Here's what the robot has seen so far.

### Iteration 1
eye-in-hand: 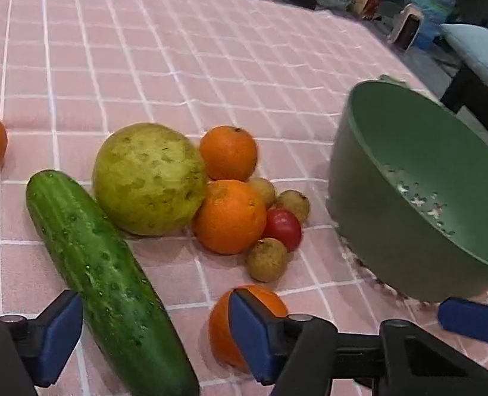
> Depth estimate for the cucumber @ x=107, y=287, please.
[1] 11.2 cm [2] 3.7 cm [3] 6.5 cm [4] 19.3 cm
[4] 19.3 cm
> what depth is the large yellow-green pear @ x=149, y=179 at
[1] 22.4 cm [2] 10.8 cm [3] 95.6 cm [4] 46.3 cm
[1] 22.4 cm
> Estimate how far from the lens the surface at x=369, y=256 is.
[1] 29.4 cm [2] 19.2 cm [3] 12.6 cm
[1] 29.4 cm

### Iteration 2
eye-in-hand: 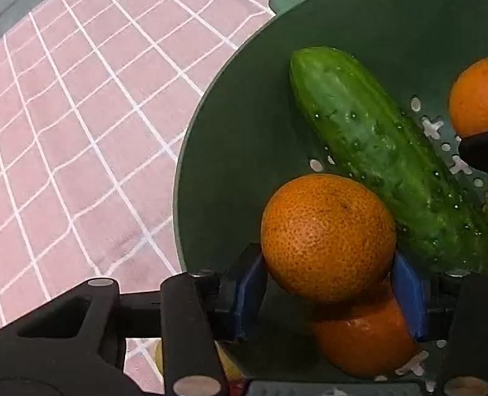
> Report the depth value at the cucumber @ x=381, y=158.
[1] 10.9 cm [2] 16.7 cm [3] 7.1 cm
[2] 16.7 cm
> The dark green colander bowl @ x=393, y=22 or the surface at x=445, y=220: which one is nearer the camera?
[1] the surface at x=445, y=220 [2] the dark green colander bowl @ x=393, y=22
[1] the surface at x=445, y=220
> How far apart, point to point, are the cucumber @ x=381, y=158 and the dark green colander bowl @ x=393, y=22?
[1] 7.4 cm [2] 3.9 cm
[1] 7.4 cm
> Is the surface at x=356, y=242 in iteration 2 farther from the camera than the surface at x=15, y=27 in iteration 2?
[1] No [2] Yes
[1] No
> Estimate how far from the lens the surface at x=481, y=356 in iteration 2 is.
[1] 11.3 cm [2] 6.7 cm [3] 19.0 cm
[2] 6.7 cm
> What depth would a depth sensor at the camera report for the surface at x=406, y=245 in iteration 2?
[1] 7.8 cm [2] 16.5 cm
[2] 16.5 cm
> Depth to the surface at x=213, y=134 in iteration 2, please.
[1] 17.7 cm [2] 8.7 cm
[1] 17.7 cm
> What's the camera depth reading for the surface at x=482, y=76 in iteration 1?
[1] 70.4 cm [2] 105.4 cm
[1] 70.4 cm
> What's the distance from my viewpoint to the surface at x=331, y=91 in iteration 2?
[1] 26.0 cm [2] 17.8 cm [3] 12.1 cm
[2] 17.8 cm
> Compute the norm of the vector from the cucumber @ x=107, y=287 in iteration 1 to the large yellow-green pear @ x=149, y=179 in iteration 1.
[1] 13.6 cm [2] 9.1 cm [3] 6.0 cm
[3] 6.0 cm
